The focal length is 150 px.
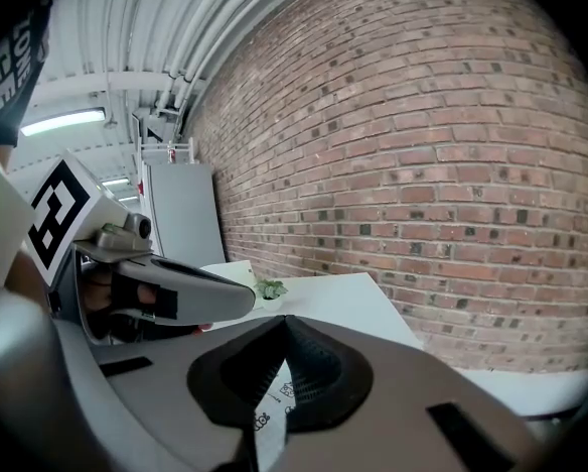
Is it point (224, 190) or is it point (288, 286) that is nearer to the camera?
point (288, 286)

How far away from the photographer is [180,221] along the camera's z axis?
102.6cm

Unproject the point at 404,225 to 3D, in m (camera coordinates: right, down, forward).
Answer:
(0.370, -0.037, 0.454)

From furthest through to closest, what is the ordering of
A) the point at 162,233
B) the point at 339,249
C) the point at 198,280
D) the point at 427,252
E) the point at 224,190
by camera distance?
the point at 224,190
the point at 162,233
the point at 339,249
the point at 427,252
the point at 198,280

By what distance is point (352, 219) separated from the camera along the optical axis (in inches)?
22.50

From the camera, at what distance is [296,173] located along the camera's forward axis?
0.70 meters

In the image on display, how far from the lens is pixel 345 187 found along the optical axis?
0.56 meters

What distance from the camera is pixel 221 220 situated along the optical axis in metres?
1.38

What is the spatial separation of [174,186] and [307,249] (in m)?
1.12

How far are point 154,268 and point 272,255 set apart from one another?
0.89 meters

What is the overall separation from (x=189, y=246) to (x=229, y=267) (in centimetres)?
76.2

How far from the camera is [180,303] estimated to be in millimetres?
74

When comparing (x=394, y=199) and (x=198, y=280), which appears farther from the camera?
(x=394, y=199)

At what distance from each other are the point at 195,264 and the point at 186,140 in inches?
81.85

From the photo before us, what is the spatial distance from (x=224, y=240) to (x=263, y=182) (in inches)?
33.49

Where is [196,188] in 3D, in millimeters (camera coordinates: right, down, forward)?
(-809, -408, 1110)

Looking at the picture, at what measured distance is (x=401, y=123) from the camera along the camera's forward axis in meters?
0.38

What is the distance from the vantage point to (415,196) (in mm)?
414

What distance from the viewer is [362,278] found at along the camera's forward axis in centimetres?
52.3

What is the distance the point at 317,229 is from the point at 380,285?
353 mm

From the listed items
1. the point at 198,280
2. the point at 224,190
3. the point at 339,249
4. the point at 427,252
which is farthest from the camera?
the point at 224,190

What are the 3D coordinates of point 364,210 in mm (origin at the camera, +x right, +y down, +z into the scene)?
(261, -95, 534)

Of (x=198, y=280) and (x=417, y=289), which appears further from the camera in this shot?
(x=417, y=289)
